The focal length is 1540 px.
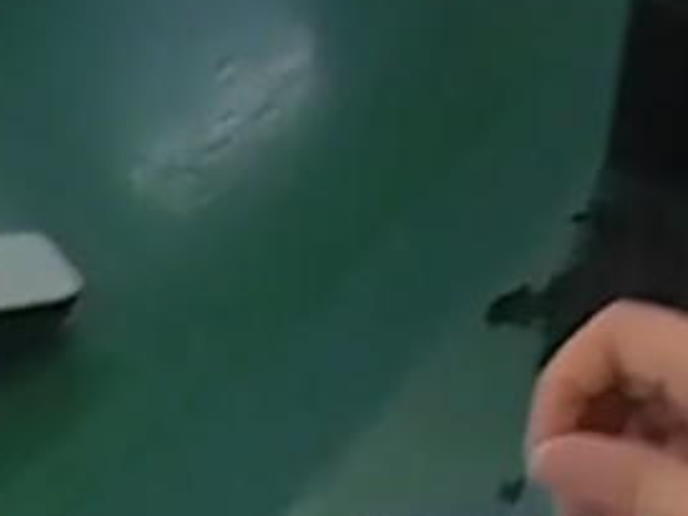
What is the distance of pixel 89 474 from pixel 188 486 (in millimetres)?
36

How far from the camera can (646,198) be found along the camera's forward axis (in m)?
0.616

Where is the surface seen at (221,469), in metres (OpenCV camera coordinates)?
(-0.045, 0.079, 0.576)

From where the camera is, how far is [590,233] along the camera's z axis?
58.7 centimetres

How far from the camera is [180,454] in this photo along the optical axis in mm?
573

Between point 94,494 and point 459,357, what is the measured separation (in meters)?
0.143

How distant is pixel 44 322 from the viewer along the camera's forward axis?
0.545m

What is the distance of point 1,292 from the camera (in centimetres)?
53.9

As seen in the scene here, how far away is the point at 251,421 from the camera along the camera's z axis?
58.0 cm

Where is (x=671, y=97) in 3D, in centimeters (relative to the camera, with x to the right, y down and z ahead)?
(12.5, -6.1, 58.0)

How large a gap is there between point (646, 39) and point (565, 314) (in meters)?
0.107

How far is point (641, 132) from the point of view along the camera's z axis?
1.951 ft

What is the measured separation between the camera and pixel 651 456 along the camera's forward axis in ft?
1.289

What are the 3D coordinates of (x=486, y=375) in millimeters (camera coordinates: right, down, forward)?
(53, 44, 570)

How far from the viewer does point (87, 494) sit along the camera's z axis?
22.56 inches

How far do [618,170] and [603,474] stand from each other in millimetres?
243

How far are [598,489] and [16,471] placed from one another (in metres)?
0.250
